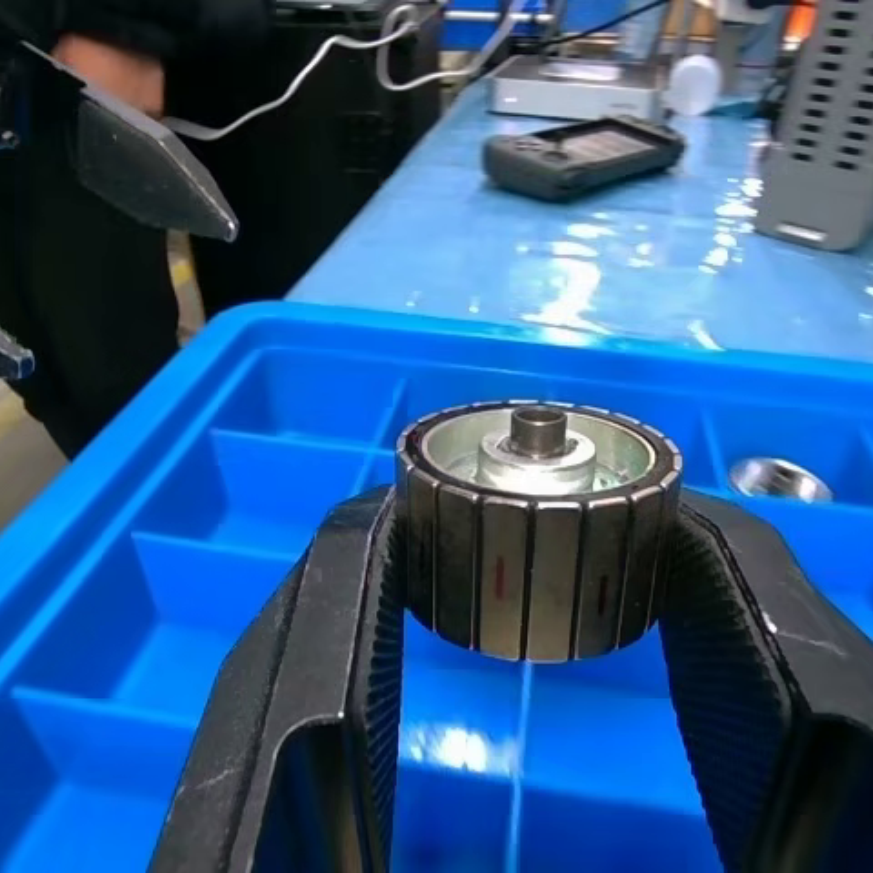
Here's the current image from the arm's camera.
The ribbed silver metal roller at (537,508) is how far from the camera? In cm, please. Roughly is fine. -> Estimated at 8 cm.
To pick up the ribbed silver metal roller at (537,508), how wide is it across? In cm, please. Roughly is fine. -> It measures about 3 cm.
